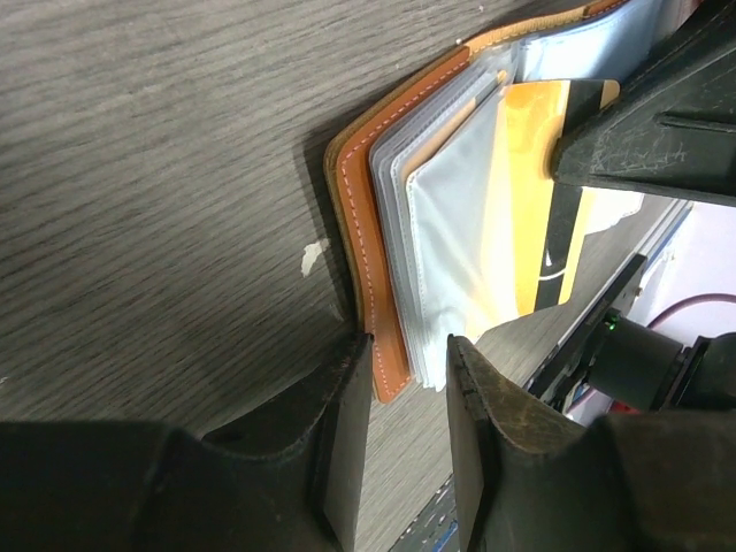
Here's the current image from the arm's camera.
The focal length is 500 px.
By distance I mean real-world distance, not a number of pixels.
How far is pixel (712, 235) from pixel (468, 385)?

63.1 centimetres

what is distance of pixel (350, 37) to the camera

10.3 centimetres

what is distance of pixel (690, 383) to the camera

32.7 centimetres

